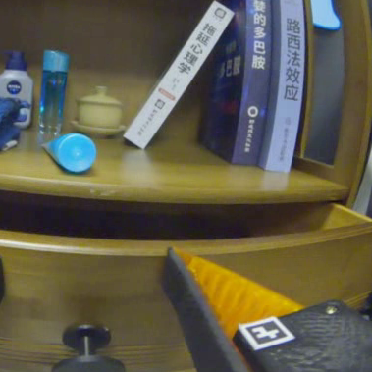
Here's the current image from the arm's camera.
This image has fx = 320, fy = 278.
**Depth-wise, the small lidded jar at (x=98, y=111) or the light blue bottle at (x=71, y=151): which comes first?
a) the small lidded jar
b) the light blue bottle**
b) the light blue bottle

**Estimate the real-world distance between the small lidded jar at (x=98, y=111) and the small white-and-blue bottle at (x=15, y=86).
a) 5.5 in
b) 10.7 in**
a) 5.5 in

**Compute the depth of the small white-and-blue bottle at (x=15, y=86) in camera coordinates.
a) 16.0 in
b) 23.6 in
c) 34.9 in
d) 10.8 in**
a) 16.0 in

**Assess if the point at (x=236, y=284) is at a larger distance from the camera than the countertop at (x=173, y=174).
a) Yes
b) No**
b) No

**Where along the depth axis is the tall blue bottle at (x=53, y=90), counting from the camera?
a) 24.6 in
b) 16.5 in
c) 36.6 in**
b) 16.5 in

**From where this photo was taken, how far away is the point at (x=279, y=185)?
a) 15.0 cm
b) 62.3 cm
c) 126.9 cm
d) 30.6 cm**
d) 30.6 cm

